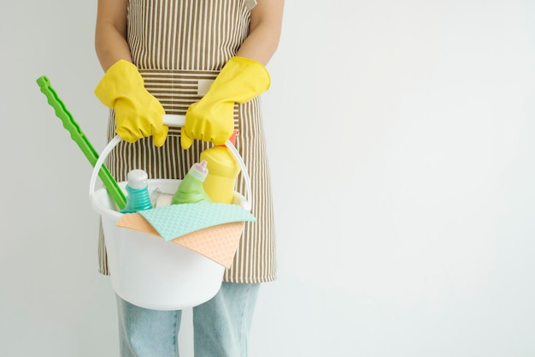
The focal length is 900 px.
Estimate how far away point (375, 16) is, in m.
2.30
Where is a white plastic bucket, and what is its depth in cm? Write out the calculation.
Pixel: (155, 255)
Edge pixels: (91, 176), (196, 305)
Size in the image = √((196 − 91)² + (305 − 176)²) = 166 px
Actual size ≈ 29.5 cm
Depth = focal length × actual size ÷ size in the image = 900 × 29.5 ÷ 166 = 159.9 cm
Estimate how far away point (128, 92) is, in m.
1.76
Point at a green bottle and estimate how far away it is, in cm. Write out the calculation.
Pixel: (192, 186)
Edge pixels: (181, 203), (205, 161)
Size in the image = √((205 − 181)² + (203 − 161)²) = 48 px
Actual size ≈ 8.7 cm
Depth = focal length × actual size ÷ size in the image = 900 × 8.7 ÷ 48 = 163.1 cm
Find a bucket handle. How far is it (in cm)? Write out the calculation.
Pixel: (171, 122)
Edge pixels: (101, 153), (244, 163)
Size in the image = √((244 − 101)² + (163 − 153)²) = 143 px
Actual size ≈ 27.4 cm
Depth = focal length × actual size ÷ size in the image = 900 × 27.4 ÷ 143 = 172.4 cm
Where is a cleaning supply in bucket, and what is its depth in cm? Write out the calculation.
Pixel: (220, 173)
Edge pixels: (220, 145), (221, 202)
Size in the image = √((221 − 220)² + (202 − 145)²) = 57 px
Actual size ≈ 10.6 cm
Depth = focal length × actual size ÷ size in the image = 900 × 10.6 ÷ 57 = 167.4 cm
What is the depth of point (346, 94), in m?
2.33
